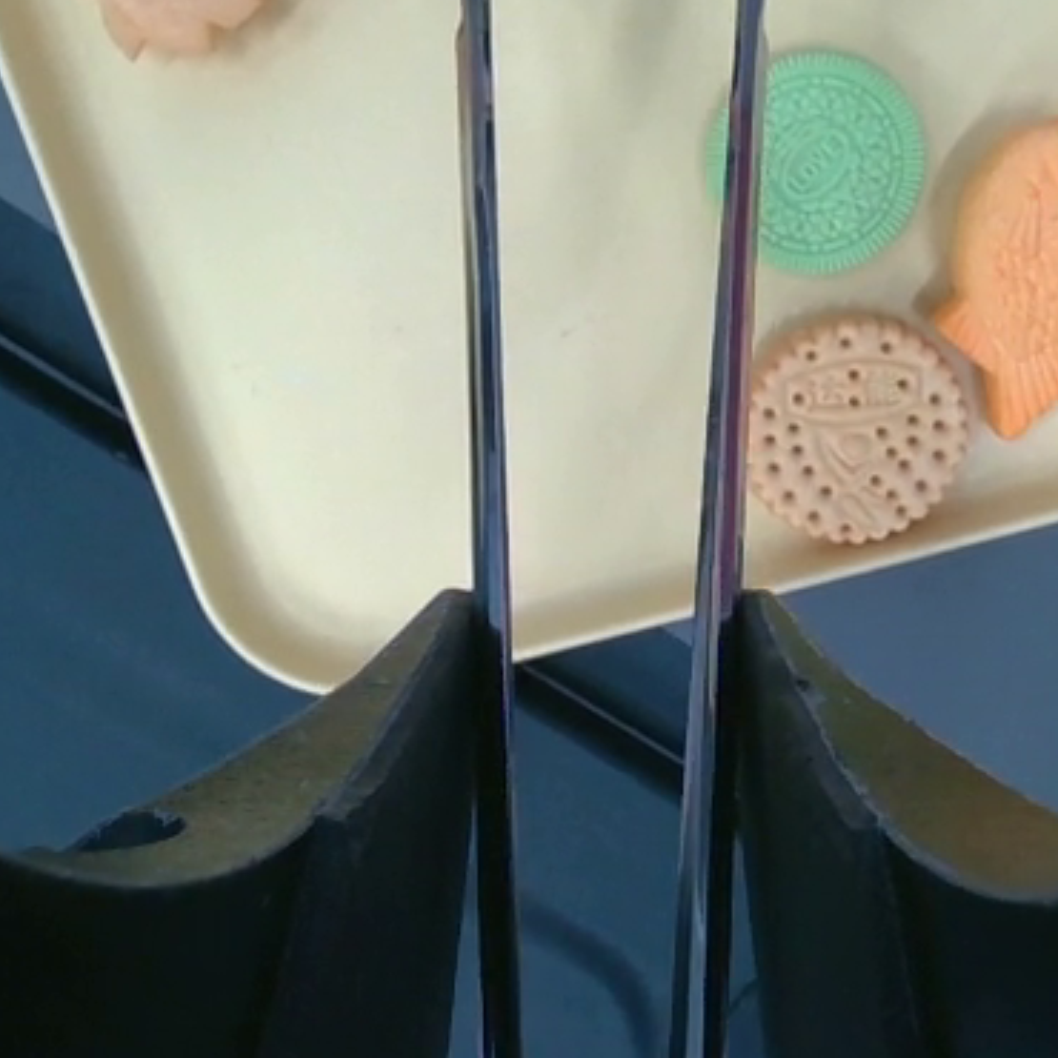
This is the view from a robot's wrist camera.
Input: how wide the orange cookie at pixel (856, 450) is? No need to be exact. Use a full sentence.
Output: The width of the orange cookie at pixel (856, 450) is 2 inches.
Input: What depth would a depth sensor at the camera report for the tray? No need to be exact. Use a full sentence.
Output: The tray appears at a camera distance of 9 inches.
